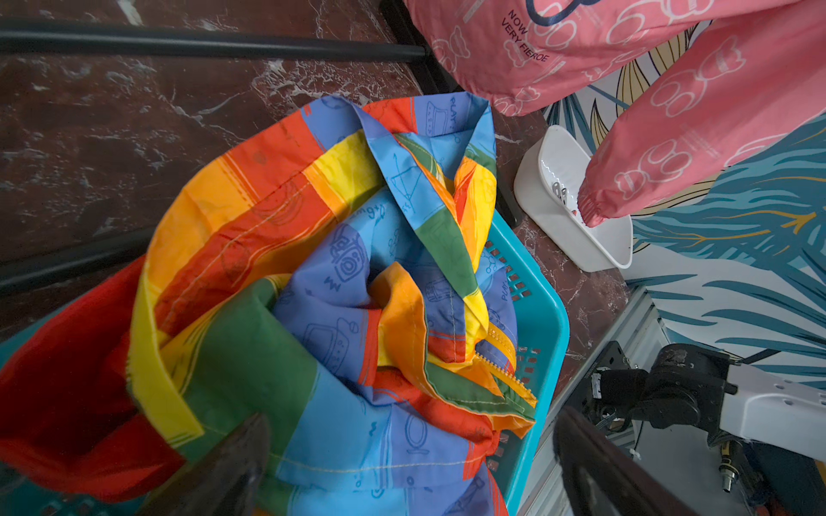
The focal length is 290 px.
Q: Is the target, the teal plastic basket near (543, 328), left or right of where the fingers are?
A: Right
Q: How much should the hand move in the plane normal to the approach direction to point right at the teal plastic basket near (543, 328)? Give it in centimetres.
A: Right by 13.4 centimetres and down by 10.7 centimetres
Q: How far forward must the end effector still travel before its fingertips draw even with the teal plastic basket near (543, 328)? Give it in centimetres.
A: 17.1 centimetres
